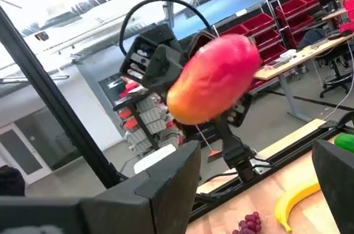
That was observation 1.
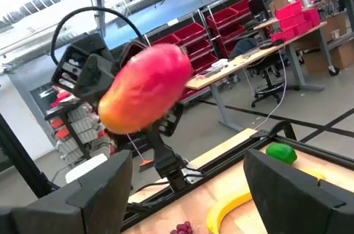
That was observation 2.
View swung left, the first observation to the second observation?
no

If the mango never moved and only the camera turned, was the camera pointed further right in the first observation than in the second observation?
no

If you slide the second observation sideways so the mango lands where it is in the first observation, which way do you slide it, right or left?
right

